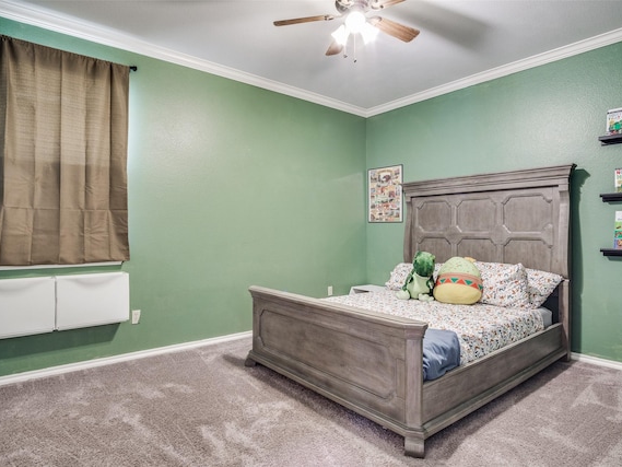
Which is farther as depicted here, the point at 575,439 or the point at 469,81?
the point at 469,81

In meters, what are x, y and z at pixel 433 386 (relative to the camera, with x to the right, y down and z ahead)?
(0.64, 0.80, 2.00)

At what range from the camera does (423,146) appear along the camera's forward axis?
446 cm

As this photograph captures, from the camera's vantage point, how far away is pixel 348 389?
7.44ft

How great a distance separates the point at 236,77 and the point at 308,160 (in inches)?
47.7

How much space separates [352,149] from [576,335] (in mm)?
3092

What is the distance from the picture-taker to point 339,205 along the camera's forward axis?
15.8 feet

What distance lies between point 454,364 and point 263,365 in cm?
151

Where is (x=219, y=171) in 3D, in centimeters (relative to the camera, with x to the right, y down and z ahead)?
(-91, -61, 376)

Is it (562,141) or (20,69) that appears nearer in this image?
(20,69)

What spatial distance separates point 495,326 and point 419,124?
2.71 metres

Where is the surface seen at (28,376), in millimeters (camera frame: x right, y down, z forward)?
(-2065, 1048, 2766)

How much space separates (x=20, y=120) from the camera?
106 inches

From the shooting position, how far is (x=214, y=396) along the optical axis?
2.54 m

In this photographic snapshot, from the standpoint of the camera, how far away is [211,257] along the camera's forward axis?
370 cm

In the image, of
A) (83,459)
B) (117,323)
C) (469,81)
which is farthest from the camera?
(469,81)

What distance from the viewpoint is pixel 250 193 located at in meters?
3.99

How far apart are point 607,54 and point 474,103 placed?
1105 mm

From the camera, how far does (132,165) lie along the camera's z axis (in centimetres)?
324

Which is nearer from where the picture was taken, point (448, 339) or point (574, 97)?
point (448, 339)

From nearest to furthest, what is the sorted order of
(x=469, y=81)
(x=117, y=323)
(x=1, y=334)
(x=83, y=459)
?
(x=83, y=459) < (x=1, y=334) < (x=117, y=323) < (x=469, y=81)

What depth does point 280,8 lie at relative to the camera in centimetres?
272

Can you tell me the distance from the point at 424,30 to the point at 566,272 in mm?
2306
